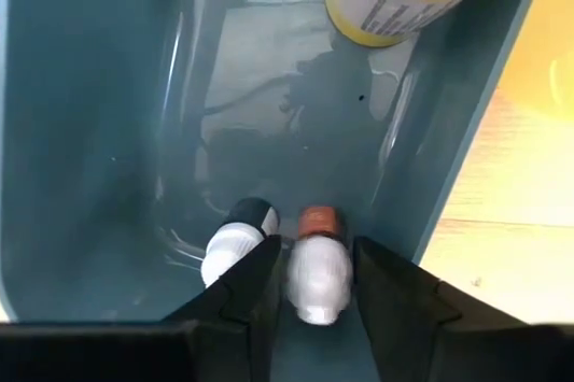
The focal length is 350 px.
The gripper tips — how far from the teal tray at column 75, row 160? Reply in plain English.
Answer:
From the fingertips, the distance to the teal tray at column 75, row 160 comes to 7.6 centimeters.
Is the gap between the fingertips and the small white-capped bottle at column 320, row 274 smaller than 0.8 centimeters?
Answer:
no
